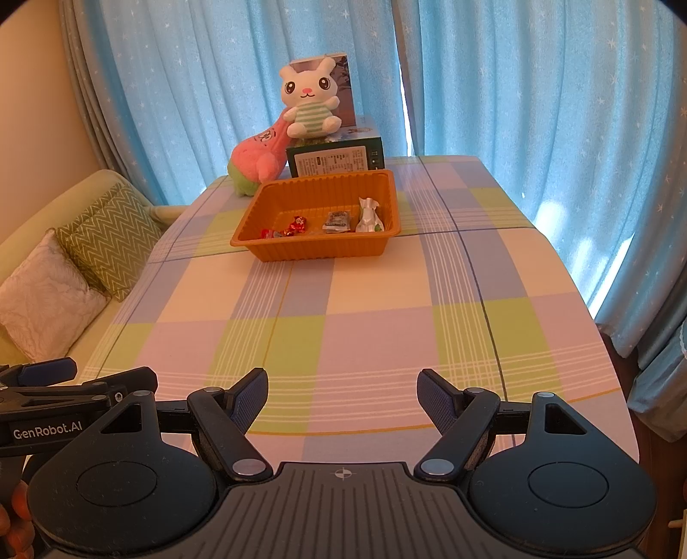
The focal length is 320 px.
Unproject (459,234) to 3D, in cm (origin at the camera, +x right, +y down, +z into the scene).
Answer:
(20.6, -11.0, 53.4)

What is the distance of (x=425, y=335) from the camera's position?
39.4cm

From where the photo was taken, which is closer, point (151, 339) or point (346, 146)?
point (151, 339)

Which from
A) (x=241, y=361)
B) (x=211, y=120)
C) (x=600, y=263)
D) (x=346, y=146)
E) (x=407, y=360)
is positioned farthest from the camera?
(x=211, y=120)

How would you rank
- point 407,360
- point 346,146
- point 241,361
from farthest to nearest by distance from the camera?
point 346,146 → point 241,361 → point 407,360

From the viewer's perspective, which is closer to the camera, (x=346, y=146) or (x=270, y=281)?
(x=270, y=281)

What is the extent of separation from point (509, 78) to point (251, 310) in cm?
87.1

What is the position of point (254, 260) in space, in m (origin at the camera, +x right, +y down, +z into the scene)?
(-0.157, -0.065, 0.559)

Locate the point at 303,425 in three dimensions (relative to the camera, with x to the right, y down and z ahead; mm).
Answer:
(-42, 138, 328)

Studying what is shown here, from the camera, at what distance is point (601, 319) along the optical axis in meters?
1.055

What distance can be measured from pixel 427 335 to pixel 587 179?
82.8 centimetres

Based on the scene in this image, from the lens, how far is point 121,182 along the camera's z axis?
115.7 centimetres

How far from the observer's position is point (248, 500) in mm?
46

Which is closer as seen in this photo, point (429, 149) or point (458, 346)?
point (458, 346)

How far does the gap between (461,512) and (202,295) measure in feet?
1.755

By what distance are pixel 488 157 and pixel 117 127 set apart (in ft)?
5.197

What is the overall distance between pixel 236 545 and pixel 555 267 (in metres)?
0.551

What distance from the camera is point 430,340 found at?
1.268ft

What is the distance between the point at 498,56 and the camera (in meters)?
0.602

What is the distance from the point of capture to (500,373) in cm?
33.5

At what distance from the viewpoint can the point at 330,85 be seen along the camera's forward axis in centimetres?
57.2

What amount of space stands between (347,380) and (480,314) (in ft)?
0.648

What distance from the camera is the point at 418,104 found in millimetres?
752
